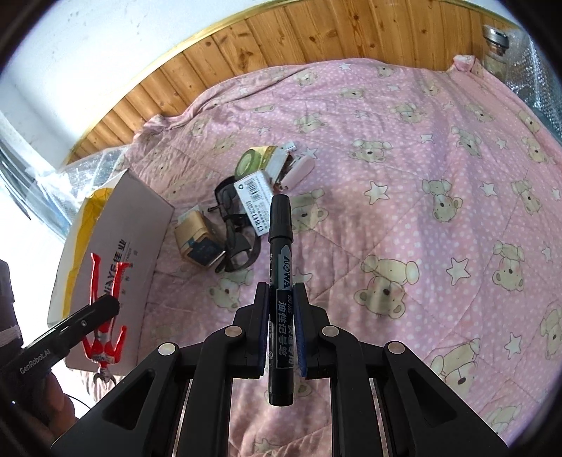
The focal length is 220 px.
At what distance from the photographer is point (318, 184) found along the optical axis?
27.1 cm

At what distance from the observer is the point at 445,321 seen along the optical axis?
14.3 centimetres

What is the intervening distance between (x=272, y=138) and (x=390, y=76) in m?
0.30

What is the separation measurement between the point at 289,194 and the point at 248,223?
0.07m

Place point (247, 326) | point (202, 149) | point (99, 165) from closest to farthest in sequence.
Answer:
point (247, 326), point (202, 149), point (99, 165)

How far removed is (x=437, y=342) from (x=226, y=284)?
239mm

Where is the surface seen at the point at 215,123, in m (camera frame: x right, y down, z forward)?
(-0.143, -0.253, 0.441)

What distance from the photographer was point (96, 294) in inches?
5.31

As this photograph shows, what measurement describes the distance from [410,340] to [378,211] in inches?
5.42

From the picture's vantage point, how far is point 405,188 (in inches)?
8.39

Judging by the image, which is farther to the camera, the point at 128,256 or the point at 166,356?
the point at 128,256

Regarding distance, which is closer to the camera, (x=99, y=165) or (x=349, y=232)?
(x=349, y=232)

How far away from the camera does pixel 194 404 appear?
0.141 feet

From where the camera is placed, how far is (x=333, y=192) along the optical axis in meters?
0.26

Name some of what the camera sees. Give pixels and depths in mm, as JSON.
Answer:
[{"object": "pink quilt", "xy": [439, 147], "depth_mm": 220}]

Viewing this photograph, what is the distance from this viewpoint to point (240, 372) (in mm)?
66

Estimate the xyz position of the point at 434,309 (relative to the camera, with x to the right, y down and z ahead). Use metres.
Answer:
(0.145, 0.071, 0.154)

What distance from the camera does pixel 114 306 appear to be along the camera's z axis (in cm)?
13.5
